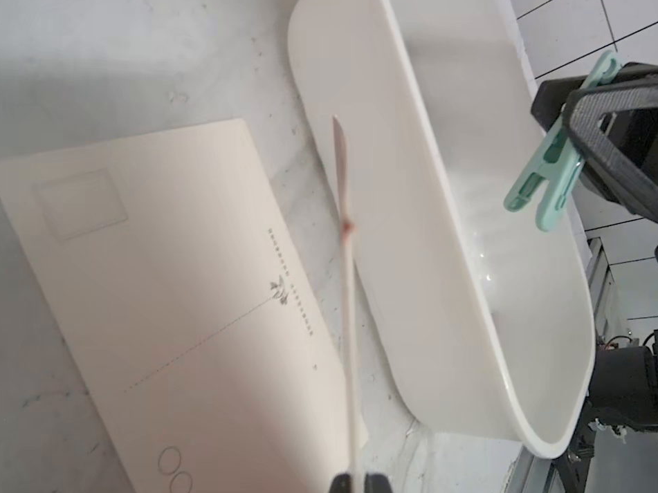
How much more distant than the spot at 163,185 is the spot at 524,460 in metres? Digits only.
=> 0.170
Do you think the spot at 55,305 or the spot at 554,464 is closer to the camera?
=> spot at 55,305
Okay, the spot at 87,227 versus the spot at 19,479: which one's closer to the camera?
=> spot at 19,479
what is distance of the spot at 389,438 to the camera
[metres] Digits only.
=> 0.221
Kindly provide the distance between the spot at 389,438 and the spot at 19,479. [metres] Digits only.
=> 0.151
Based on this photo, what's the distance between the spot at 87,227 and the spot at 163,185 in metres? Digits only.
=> 0.029
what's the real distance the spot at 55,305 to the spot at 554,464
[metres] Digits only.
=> 0.377
